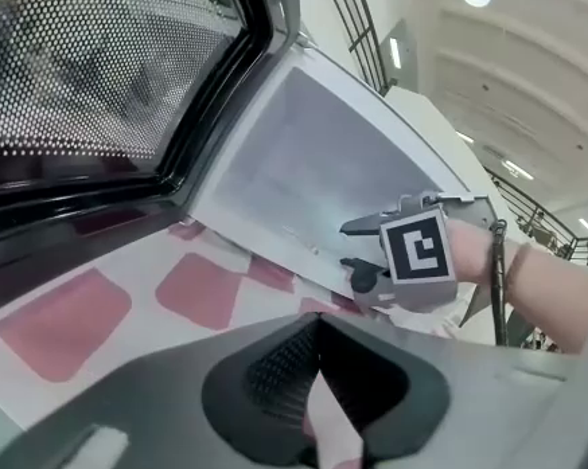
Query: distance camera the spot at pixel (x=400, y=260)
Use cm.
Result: 14.2
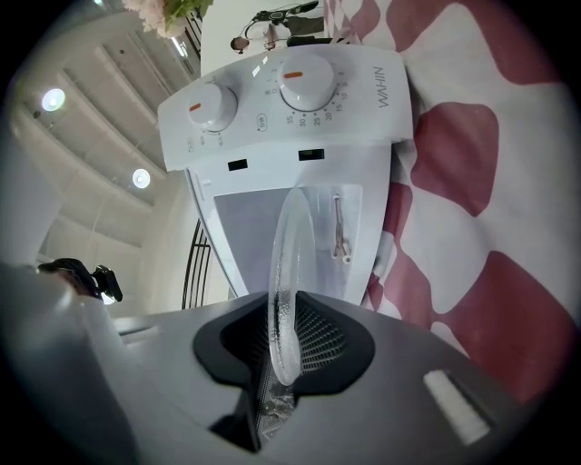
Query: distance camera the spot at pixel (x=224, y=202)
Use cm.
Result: 17.3
